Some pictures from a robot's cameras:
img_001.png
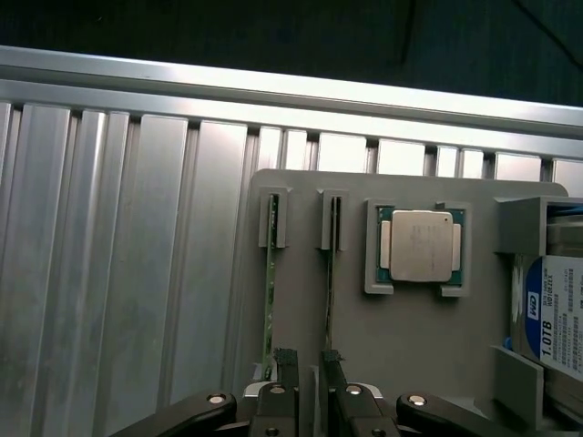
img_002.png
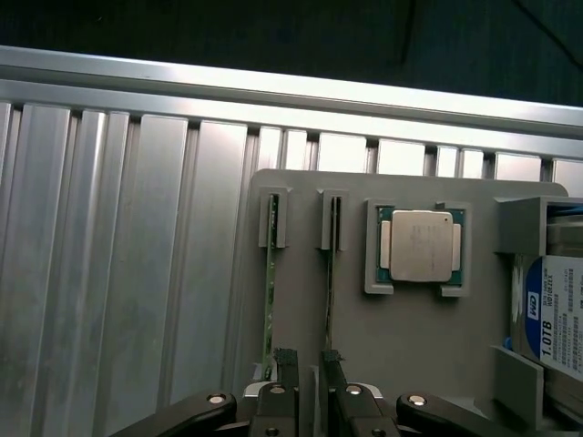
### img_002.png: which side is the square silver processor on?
right

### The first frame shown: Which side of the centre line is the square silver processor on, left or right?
right

